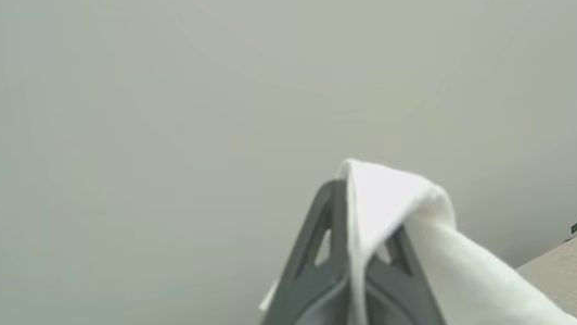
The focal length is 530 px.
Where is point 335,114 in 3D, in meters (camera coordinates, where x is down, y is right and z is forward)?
(-0.053, 0.053, 0.586)

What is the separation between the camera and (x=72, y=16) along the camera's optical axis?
40.4cm

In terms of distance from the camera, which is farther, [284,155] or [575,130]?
[575,130]

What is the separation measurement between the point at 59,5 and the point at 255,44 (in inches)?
7.22

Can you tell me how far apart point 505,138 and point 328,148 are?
0.903 feet

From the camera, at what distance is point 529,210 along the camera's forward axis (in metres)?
0.794

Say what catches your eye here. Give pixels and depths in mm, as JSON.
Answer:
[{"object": "pale partition wall", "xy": [72, 60], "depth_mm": 416}]

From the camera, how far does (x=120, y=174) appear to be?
1.567 ft

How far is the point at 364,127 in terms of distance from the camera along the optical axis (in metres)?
0.609

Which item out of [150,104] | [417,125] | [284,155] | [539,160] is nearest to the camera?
[150,104]

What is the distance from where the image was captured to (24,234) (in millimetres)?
444

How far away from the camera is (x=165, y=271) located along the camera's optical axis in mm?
539

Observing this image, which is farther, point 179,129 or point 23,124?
point 179,129

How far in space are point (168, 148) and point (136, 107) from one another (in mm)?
57

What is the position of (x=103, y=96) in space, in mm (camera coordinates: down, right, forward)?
(-54, -150, 443)

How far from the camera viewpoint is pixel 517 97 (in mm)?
682

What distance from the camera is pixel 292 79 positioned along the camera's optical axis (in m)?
0.550

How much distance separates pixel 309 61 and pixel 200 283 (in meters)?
0.262
